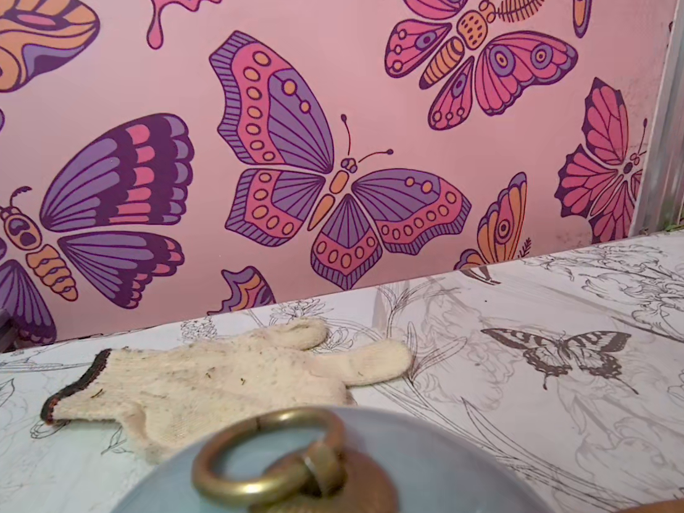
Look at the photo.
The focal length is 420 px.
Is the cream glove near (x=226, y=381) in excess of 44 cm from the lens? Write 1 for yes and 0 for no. 0
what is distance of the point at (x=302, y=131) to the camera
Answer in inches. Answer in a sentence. The point at (x=302, y=131) appears at a camera distance of 15.8 in.
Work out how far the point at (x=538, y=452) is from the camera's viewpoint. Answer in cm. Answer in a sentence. The camera is separated from the point at (x=538, y=452) by 19.3 cm.
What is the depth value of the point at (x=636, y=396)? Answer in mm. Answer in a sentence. The point at (x=636, y=396) appears at a camera distance of 226 mm.
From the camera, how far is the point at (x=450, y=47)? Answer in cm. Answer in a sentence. The point at (x=450, y=47) sits 42.1 cm from the camera.
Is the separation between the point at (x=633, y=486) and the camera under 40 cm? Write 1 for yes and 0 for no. 1
